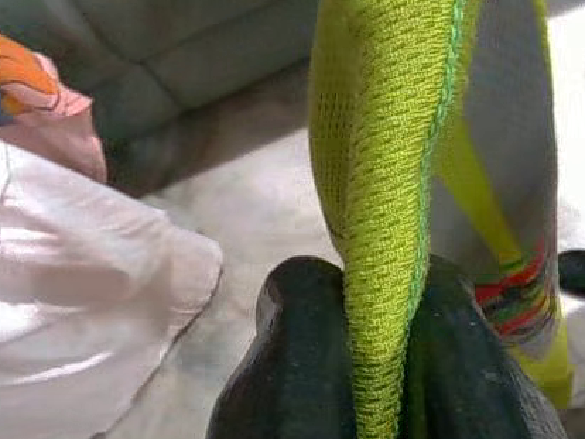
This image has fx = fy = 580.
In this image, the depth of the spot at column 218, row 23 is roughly 33.6 in.
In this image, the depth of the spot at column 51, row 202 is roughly 24.4 in.
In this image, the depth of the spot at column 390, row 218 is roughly 2.7 in.
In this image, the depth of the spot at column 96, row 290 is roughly 28.2 in.
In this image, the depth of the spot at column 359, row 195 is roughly 2.7 in.
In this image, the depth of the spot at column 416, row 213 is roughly 2.7 in.
